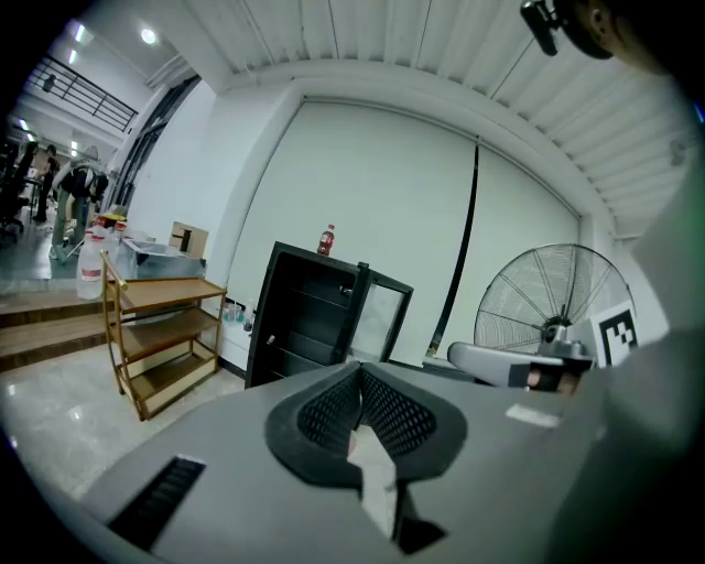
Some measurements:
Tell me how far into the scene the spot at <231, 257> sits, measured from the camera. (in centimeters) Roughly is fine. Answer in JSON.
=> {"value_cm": 121}
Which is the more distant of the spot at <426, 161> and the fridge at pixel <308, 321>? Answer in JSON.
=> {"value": "spot at <426, 161>"}
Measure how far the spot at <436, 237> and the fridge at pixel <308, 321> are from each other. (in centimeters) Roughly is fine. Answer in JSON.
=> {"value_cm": 105}
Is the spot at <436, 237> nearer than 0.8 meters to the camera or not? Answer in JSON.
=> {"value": false}
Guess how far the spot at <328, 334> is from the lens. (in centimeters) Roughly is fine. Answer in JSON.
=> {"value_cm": 90}
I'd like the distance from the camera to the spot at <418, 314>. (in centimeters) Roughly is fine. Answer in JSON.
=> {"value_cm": 115}
